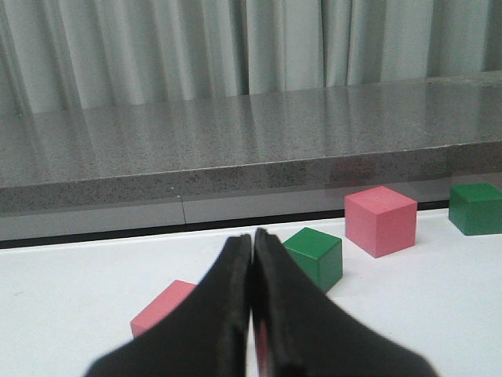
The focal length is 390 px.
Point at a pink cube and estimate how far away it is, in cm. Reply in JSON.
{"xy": [380, 215], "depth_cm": 44.4}
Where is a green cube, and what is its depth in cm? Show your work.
Position in the image: (316, 250)
Endpoints: (299, 231), (341, 276)
Apparent size = sqrt((341 - 299)^2 + (276 - 231)^2) = 62 px
Real size: about 6.5 cm
Distance = focal length * real size / apparent size = 390 * 6.5 / 62 = 40.9 cm
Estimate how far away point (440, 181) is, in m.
0.544
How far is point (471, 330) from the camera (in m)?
0.350
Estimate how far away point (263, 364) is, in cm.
10.7
